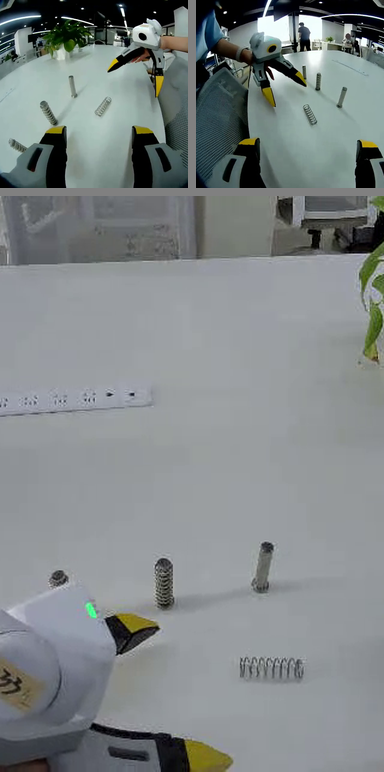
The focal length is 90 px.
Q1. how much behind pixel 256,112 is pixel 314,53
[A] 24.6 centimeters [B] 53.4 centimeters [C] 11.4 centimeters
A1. [B] 53.4 centimeters

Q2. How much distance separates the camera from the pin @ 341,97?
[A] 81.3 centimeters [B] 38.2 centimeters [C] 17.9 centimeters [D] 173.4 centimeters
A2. [C] 17.9 centimeters

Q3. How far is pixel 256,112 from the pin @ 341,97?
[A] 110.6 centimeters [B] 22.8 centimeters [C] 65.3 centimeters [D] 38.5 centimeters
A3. [B] 22.8 centimeters

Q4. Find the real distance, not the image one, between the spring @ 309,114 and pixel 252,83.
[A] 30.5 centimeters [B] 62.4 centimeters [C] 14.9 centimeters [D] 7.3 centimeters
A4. [A] 30.5 centimeters

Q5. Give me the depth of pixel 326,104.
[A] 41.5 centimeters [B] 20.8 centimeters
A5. [B] 20.8 centimeters

